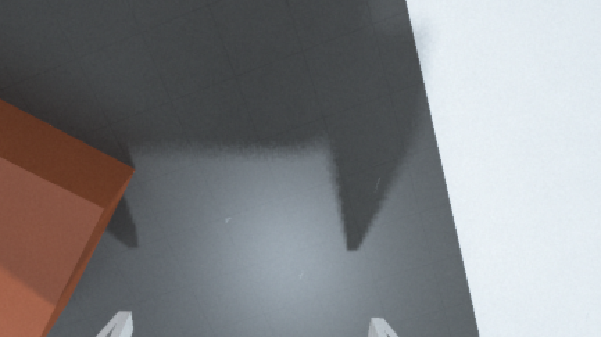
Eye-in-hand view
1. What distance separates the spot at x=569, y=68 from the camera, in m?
0.122 metres
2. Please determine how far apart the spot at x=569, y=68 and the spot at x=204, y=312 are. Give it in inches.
5.0 inches
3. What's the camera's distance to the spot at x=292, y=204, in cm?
12.4 centimetres
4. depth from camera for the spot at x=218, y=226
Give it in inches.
4.9 inches
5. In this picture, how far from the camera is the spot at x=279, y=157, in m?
0.119 metres
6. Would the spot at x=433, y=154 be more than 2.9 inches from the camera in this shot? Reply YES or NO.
YES
